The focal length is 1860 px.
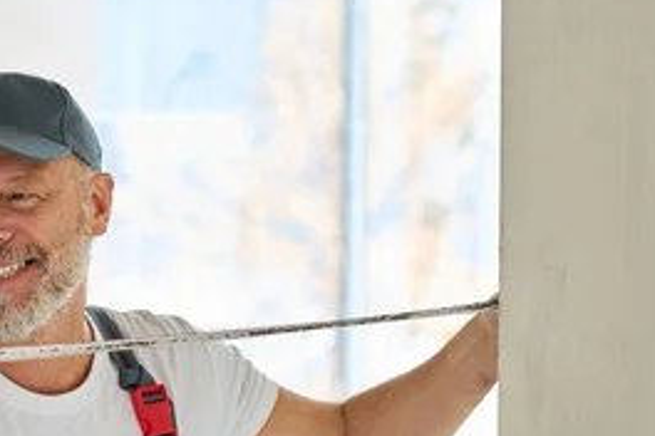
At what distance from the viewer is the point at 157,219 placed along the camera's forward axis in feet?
21.2

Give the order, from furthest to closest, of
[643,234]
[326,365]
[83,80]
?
[326,365] > [83,80] > [643,234]

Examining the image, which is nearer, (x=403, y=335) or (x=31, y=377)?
(x=31, y=377)

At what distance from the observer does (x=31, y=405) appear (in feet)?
7.40

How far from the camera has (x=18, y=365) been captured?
2.32 metres

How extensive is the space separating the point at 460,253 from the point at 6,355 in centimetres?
556

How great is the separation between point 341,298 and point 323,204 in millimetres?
377

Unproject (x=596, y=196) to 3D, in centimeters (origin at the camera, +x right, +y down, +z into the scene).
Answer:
(18, -1, 123)

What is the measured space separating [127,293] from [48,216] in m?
3.94

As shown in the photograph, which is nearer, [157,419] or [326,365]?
[157,419]

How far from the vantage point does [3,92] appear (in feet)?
7.85

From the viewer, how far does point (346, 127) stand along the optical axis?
23.2 ft

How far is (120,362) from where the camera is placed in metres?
2.35

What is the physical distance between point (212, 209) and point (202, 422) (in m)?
4.23

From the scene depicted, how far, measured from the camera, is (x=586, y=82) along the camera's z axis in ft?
4.04

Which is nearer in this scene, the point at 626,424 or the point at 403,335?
the point at 626,424

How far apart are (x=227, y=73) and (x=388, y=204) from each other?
2.76 feet

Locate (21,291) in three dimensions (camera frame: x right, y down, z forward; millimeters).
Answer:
(-393, 94, 2371)

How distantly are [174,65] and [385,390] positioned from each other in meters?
4.28

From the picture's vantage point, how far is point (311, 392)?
6.97 metres

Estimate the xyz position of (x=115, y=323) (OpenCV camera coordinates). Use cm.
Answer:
(-29, 14, 250)

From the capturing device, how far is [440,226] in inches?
270

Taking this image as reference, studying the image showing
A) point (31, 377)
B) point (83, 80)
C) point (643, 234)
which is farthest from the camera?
point (83, 80)
